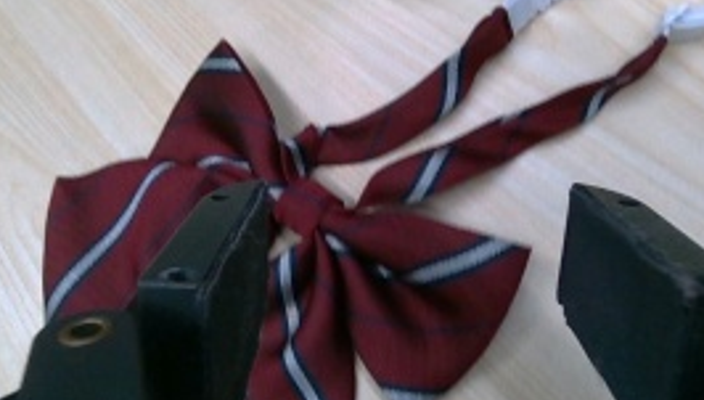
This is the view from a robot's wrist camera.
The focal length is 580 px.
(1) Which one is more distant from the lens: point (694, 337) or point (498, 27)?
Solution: point (498, 27)
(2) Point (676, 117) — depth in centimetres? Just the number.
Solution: 17.3
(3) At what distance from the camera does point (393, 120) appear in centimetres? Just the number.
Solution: 18.4
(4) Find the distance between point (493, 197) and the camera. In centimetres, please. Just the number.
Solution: 17.6
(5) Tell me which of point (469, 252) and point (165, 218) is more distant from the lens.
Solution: point (165, 218)
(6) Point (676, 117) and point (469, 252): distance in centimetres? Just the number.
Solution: 8.0
